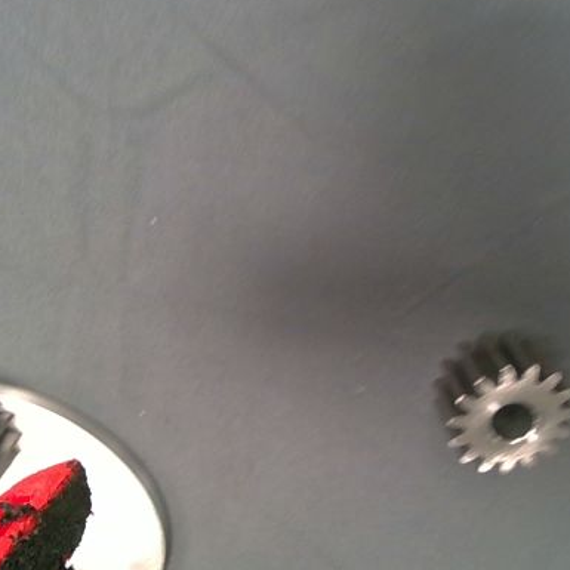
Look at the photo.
Planning a pinch grasp on the small straight-toothed gear seen at 510,410: how wide is it?
=> ~1.8 inches
